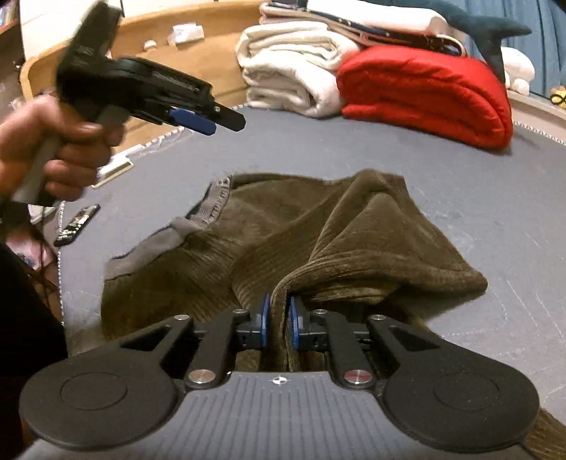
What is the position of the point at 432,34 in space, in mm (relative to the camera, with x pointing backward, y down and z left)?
(-545, -645, -477)

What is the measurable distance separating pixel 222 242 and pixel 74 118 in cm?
24.8

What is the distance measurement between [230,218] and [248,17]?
1.236 m

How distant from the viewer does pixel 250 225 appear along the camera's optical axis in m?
0.386

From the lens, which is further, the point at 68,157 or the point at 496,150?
the point at 496,150

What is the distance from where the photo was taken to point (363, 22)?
669mm

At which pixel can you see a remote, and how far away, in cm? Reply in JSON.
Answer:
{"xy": [76, 224], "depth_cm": 56.7}

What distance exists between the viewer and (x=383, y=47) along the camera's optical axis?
2.173ft

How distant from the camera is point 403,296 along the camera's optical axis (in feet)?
0.844

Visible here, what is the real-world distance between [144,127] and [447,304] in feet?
4.093

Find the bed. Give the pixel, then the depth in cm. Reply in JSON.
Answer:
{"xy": [460, 198], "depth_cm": 40.9}

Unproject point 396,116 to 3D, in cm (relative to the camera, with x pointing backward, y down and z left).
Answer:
(-73.1, -39.5, -37.2)

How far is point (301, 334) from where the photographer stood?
0.294ft

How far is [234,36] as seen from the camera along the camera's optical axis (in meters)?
1.011

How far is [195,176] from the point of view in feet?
2.138

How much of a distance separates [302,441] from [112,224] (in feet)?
2.118

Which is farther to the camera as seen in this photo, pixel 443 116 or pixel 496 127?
pixel 443 116

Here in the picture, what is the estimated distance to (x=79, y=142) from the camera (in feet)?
0.510

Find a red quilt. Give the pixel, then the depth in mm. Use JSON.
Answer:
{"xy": [428, 95], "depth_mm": 596}
